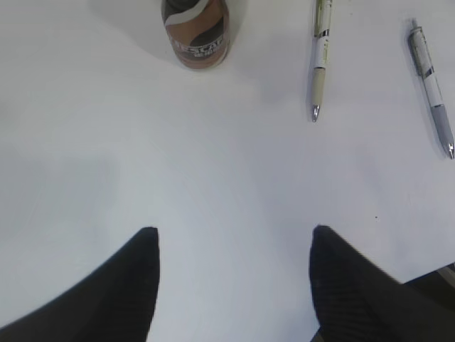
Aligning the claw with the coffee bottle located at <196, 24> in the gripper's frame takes 3 centimetres left and 7 centimetres up.
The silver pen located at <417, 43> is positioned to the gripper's right.
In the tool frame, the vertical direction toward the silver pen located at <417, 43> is up.
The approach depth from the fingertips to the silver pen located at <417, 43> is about 29 centimetres.
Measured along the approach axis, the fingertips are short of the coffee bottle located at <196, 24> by 19 centimetres.
